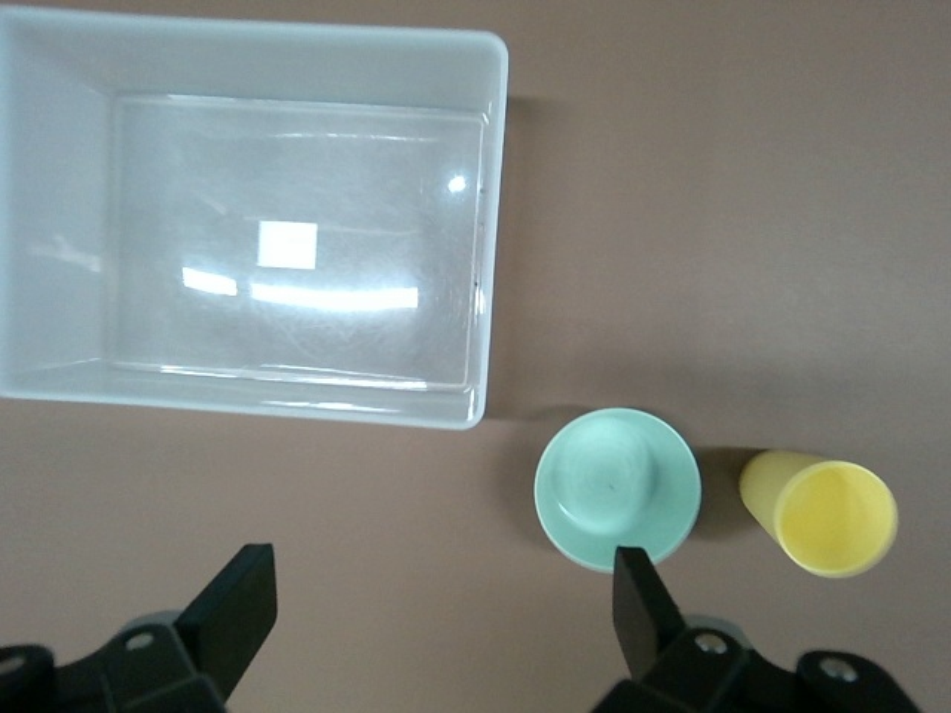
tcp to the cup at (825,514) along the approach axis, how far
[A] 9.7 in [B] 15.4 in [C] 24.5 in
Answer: A
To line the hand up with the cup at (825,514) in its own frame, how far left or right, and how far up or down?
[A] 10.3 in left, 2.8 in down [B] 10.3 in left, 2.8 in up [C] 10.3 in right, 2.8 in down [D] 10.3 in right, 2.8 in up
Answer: C
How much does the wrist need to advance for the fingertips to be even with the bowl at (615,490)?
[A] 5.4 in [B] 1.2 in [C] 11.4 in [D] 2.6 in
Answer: C
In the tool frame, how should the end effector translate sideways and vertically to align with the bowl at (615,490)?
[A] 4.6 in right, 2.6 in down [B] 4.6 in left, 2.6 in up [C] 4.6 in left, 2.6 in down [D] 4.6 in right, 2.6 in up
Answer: A
